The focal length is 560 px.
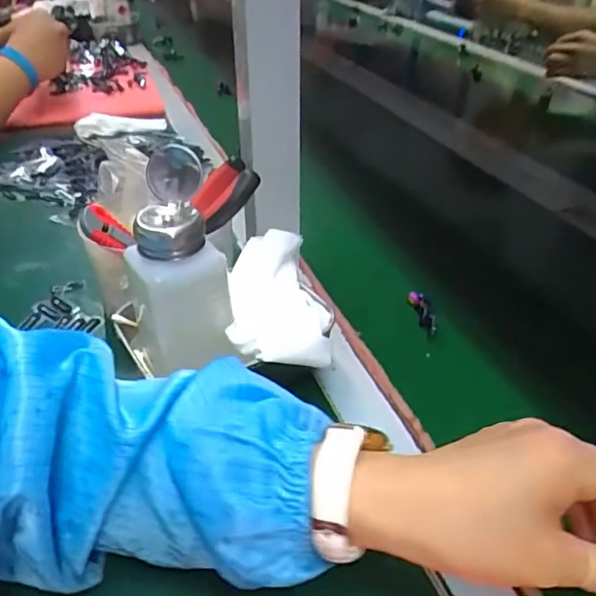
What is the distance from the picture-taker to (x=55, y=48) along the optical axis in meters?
0.853

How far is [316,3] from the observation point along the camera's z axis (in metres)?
1.350

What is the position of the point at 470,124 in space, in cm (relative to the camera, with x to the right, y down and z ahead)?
(58.2, -58.5, 187.4)

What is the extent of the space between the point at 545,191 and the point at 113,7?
1.004 metres

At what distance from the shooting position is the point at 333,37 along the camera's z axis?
1452mm

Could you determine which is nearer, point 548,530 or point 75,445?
point 548,530

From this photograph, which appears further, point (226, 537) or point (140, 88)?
point (140, 88)

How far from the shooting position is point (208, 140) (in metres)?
0.756

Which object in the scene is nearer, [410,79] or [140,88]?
[140,88]

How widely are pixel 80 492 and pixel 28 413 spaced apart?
0.150ft

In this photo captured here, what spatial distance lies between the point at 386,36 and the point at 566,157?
625 mm

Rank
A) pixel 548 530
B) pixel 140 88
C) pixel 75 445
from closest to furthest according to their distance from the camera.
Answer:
pixel 548 530 < pixel 75 445 < pixel 140 88

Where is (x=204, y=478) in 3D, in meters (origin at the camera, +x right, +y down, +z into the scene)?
(-0.039, 0.076, 0.234)

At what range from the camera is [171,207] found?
0.330m

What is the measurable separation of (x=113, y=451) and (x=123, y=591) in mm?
82

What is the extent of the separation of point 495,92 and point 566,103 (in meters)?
0.826

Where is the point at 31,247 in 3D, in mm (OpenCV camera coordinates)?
(-263, -50, 547)

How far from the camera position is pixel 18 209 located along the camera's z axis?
62.6cm

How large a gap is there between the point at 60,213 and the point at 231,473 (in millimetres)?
454

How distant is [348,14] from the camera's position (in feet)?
4.702

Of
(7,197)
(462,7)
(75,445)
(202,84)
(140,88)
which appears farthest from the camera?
(462,7)

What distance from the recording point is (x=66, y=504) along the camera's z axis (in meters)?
0.254

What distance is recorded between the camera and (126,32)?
1173 mm
